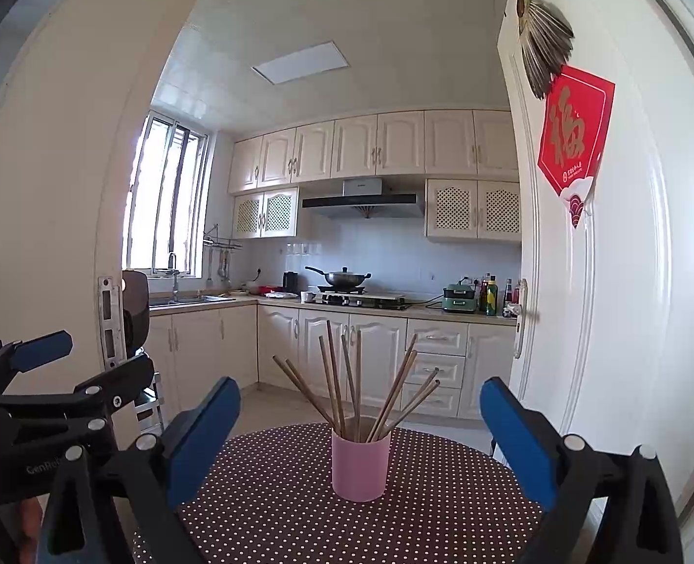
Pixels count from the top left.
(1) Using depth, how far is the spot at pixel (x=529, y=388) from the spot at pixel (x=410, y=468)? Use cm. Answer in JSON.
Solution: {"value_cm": 48.4}
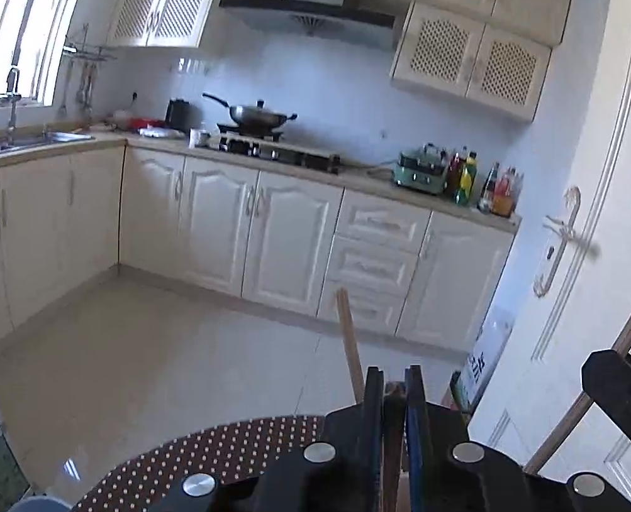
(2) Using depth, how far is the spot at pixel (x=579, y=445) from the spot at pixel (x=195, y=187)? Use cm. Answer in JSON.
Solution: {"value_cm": 175.6}
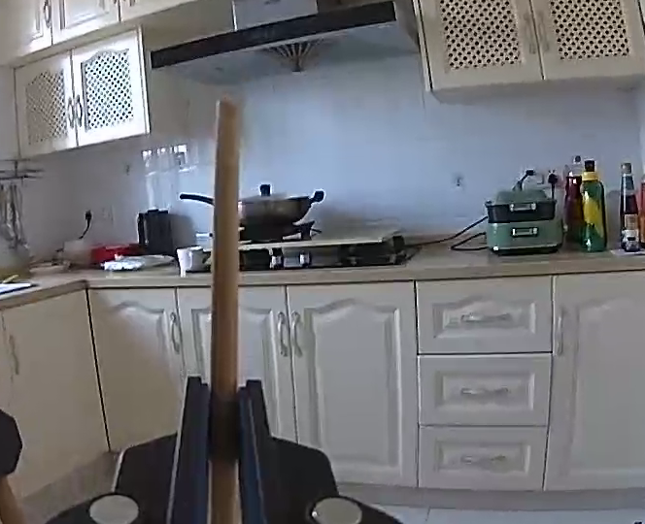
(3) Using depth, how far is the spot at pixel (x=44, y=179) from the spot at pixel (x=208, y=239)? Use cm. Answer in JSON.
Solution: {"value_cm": 86.5}
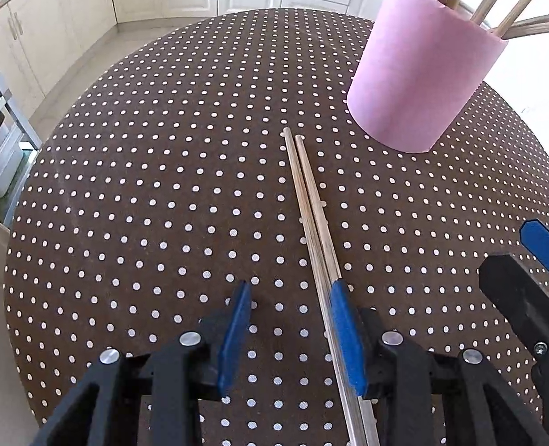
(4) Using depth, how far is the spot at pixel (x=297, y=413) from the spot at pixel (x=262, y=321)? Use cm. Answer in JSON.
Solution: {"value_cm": 5.2}
